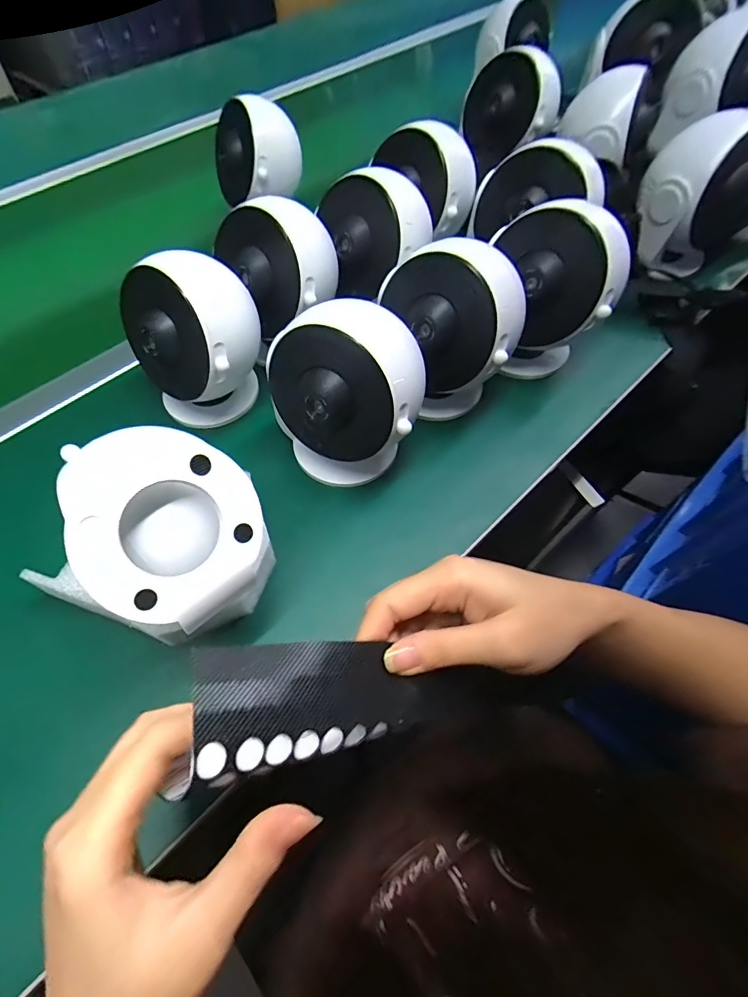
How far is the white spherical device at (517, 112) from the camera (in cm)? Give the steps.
Edge pixels: (462, 135), (558, 69)
Real size ≈ 13.6 cm
Size in pixels = √((558 - 462)² + (135 - 69)²) = 116 px
Focal length ≈ 440 px
Depth = focal length × real size / size in pixels = 440 × 13.6 / 116 = 51.6 cm
